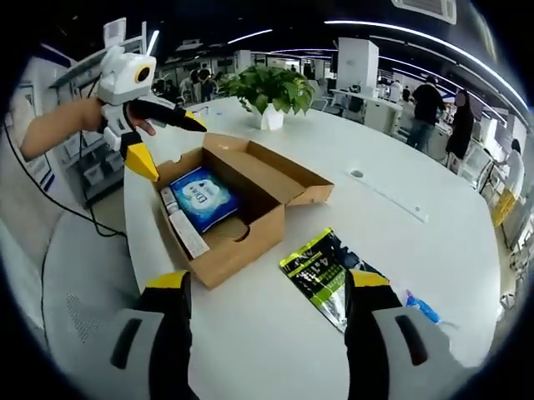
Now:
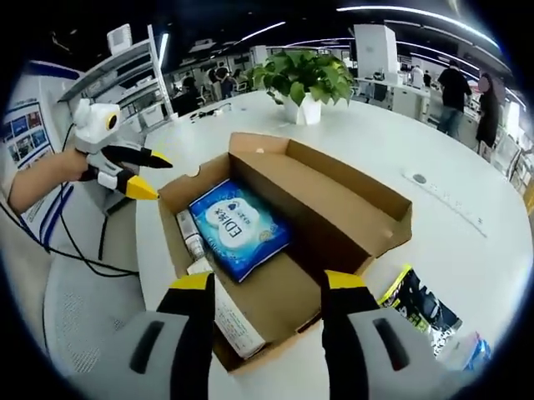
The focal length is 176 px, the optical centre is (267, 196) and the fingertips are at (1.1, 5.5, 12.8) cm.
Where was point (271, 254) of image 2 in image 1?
[226, 214]
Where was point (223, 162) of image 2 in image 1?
[197, 154]
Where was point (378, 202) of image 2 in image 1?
[304, 182]
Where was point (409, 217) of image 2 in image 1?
[324, 190]
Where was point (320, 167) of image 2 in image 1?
[270, 161]
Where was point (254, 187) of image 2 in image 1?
[219, 172]
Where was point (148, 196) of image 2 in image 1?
[143, 171]
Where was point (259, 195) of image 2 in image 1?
[221, 178]
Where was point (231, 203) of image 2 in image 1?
[201, 183]
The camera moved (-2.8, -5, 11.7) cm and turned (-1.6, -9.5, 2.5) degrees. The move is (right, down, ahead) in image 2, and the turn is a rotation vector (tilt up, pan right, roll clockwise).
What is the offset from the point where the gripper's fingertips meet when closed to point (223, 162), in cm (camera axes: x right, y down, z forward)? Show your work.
Match in image 1: (197, 154)
Lens distortion: small
Without the rotation = (197, 154) rotated by (1.6, 9.5, -2.5) degrees = (227, 153)
Disparity in y = 153 - 162 = -9 px, too small to triangulate
Depth by eye ≈ 32.0 cm
Right of the camera ≈ -8.3 cm
Down from the camera ≈ -6.4 cm
Offset = (right, down, depth) - fingertips = (-8.3, -6.4, 32.0) - (1.1, 5.5, 12.8) = (-9.4, -11.9, 19.2) cm
Between the fingers? no
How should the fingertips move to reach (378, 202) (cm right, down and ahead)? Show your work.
Match in image 1: (304, 182)
Lens distortion: too large to triangulate
Depth by eye ≈ 25.3 cm
Right of the camera ≈ 18.7 cm
Down from the camera ≈ 1.0 cm
Offset = (right, down, depth) - fingertips = (18.7, 1.0, 25.3) - (1.1, 5.5, 12.8) = (17.6, -4.5, 12.5) cm
Between the fingers? no
